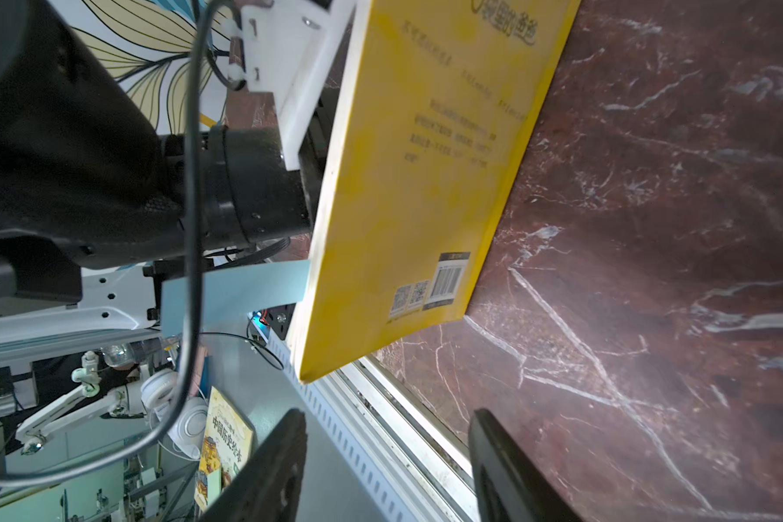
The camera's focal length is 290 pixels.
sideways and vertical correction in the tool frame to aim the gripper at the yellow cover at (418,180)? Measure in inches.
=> right: 0.5 and up: 2.2
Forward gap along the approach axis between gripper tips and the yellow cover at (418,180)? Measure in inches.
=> 2.9
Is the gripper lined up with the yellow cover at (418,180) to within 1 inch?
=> no
